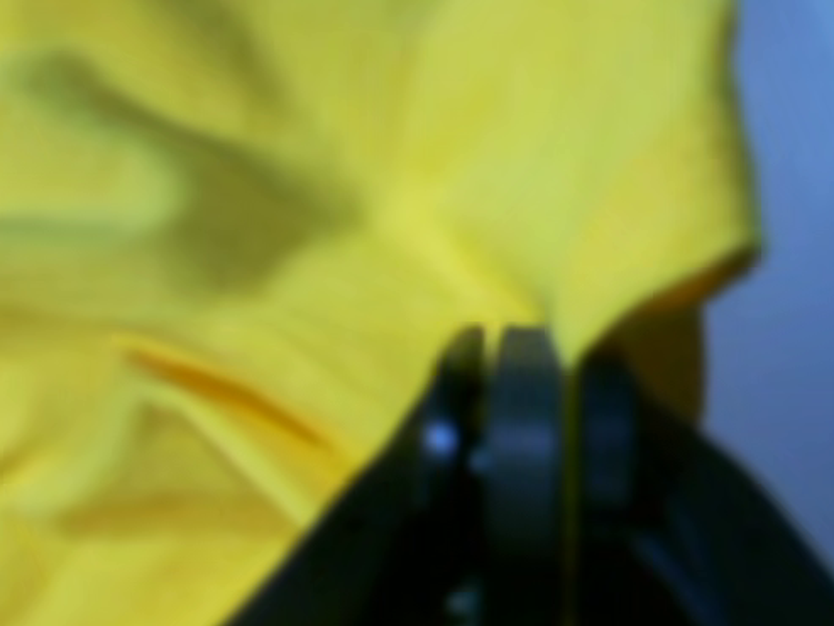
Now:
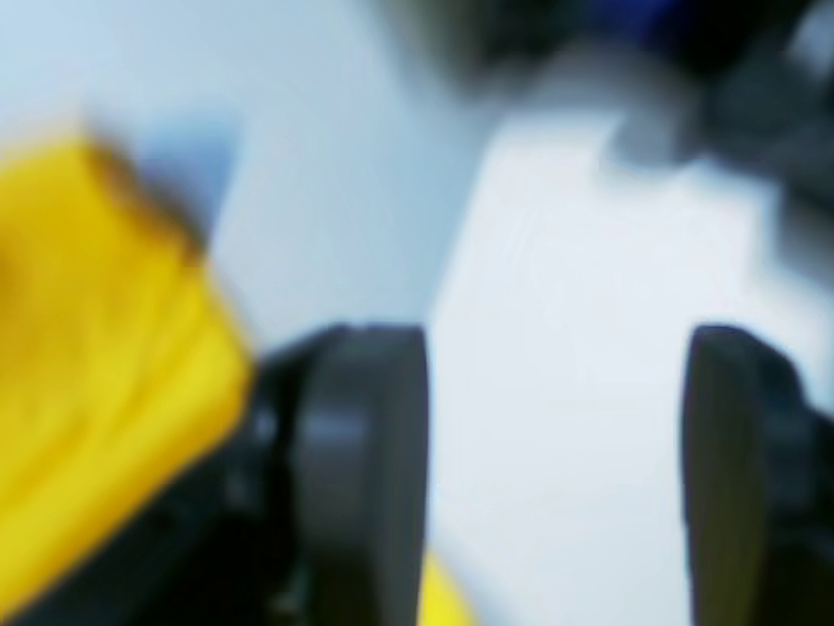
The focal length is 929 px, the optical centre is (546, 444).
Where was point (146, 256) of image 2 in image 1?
out of view
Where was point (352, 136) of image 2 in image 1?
out of view
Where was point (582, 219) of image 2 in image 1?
out of view
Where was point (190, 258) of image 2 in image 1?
out of view
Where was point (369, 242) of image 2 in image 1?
out of view
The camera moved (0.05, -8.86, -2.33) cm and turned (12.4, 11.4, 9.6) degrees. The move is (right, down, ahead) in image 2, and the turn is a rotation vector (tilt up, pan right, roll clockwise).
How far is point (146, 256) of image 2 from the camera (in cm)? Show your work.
Same point in image 1: out of view, so can't triangulate
Depth ≈ 21.6 cm
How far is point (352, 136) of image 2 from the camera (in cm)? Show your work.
Same point in image 1: out of view, so can't triangulate
Depth ≈ 21.6 cm
